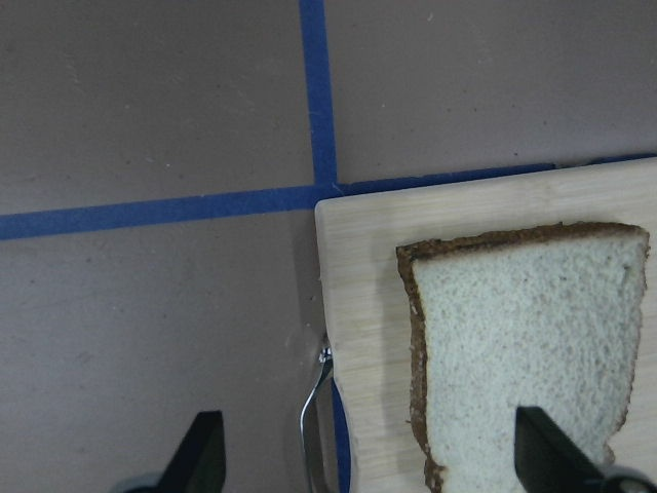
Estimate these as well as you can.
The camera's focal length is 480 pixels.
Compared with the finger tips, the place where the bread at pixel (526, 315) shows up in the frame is higher.
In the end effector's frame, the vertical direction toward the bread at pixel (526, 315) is up.
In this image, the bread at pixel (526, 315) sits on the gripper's right.
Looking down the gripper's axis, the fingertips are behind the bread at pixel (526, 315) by 4.6 cm.
